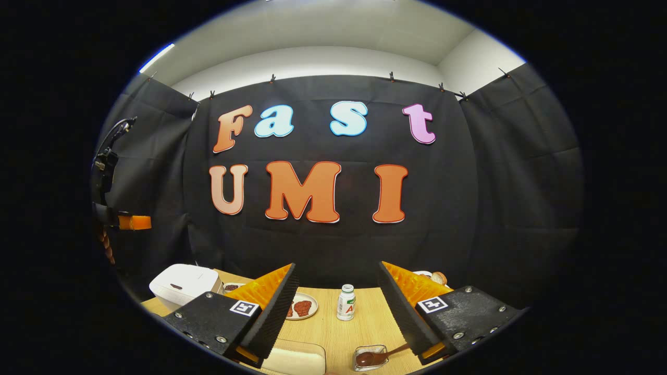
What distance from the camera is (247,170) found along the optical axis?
742mm

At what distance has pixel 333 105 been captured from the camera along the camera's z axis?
2.424ft

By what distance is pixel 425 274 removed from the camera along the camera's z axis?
45.6 centimetres

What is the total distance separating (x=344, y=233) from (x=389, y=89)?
0.90 m

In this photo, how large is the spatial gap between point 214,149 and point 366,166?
84.3 cm

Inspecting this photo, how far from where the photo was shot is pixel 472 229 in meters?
0.66

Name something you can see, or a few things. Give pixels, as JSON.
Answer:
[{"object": "white rice cooker", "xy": [183, 284]}, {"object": "wooden spoon", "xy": [378, 356]}]

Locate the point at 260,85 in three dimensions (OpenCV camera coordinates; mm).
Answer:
(-458, -746, 765)

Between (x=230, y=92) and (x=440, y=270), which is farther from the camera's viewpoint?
(x=230, y=92)

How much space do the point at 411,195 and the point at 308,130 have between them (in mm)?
583

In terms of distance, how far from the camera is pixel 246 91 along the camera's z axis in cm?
76.6

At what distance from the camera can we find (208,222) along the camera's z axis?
2.426ft

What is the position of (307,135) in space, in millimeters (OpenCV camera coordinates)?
(-127, -295, 736)

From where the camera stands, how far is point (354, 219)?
0.71 metres

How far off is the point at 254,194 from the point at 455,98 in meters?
1.40

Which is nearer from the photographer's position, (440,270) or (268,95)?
(440,270)

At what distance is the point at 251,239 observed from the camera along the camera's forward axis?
727mm
